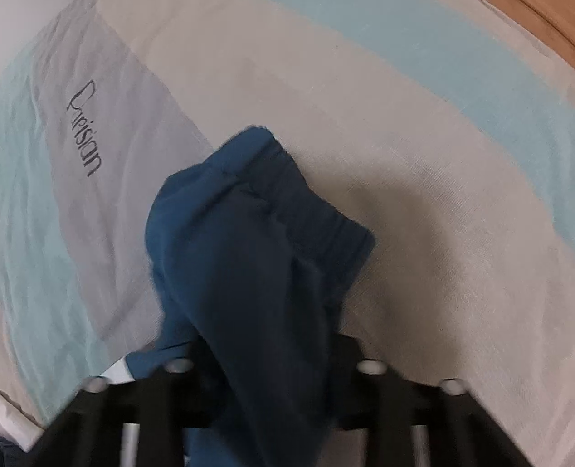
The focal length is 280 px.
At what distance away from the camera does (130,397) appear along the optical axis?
6.3 centimetres

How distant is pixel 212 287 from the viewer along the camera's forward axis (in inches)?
3.31

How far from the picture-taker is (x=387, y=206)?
14.2 cm

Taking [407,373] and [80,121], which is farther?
[80,121]

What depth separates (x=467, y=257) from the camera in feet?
0.421

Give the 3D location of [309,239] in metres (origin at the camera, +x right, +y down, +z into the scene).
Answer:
(0.009, 0.003, 0.120)

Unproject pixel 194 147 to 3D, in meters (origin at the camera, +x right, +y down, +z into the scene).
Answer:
(-0.062, -0.059, 0.177)

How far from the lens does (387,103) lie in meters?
0.161

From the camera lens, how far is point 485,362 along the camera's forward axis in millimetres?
110

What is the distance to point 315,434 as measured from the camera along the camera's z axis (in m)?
0.084

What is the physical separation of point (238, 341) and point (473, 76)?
23.9cm

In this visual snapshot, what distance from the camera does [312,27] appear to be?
19.3 cm

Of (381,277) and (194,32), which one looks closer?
(381,277)

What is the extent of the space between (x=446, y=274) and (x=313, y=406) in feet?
0.307

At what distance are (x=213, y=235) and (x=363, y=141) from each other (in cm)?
11.0

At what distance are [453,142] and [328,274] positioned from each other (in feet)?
0.386

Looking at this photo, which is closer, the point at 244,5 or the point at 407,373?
the point at 407,373

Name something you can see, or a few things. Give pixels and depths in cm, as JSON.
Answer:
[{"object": "sheet", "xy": [429, 130], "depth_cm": 15.1}]
